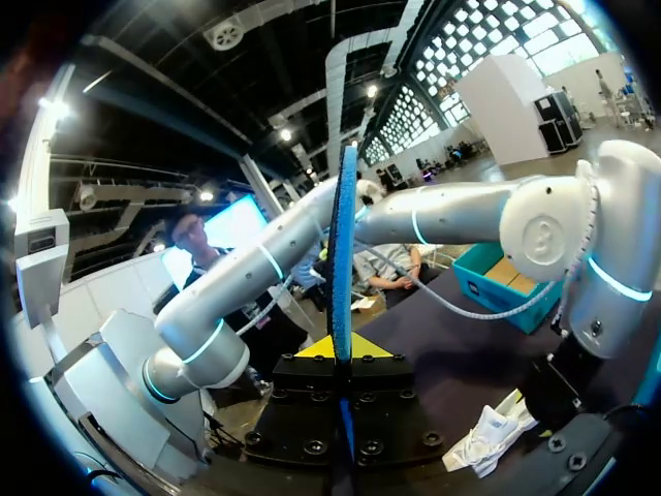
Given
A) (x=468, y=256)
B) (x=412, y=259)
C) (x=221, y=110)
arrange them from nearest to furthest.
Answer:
(x=468, y=256) < (x=412, y=259) < (x=221, y=110)

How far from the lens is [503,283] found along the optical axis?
621 millimetres

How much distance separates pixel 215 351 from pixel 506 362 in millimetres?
645

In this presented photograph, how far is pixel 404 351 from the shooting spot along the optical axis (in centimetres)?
67.7

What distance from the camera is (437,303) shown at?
0.802 metres

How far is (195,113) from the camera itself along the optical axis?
3506mm

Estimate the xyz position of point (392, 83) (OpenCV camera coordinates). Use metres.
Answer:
(1.661, -5.942, 5.715)

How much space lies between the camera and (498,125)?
3761mm

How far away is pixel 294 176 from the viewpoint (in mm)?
7725

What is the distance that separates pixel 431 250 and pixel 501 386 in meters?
1.859

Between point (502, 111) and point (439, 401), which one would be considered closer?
point (439, 401)

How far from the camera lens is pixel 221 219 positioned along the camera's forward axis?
1659 mm

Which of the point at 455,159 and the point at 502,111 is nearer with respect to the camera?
the point at 502,111

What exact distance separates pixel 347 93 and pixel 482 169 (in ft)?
16.441

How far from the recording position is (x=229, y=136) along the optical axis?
201.39 inches

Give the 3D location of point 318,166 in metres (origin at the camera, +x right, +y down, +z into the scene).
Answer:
(-1.027, -3.370, 7.906)

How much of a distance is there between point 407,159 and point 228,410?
862.7 centimetres

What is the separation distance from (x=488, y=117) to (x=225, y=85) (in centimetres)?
648.9

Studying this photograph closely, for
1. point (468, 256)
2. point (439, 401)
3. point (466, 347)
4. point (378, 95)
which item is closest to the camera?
point (439, 401)

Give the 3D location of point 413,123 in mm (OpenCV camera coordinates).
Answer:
(2560, -4885, 6802)

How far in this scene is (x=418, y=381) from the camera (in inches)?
20.62

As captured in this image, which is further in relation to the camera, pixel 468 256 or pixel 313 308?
pixel 313 308

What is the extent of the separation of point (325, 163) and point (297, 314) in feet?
19.966
